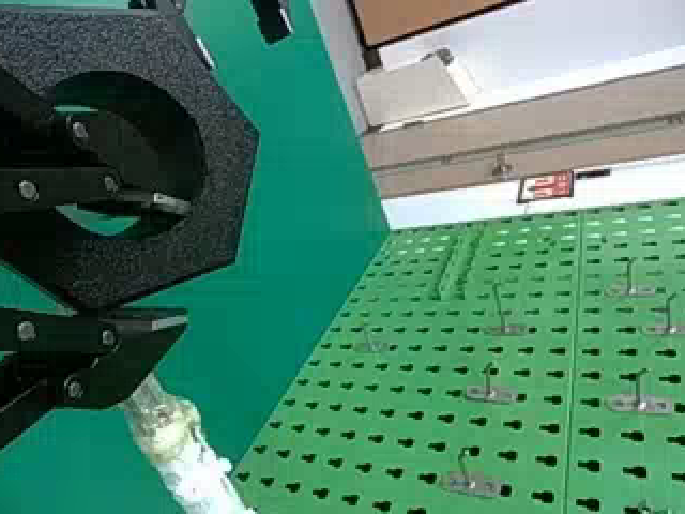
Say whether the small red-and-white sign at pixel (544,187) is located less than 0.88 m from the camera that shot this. No.
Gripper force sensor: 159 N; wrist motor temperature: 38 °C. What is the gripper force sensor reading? 159 N
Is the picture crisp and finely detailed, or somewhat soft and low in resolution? The picture is somewhat soft and low in resolution.
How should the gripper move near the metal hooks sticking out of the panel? Slowly, avoiding snagging on them.
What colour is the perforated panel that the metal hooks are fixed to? The perforated panel is green.
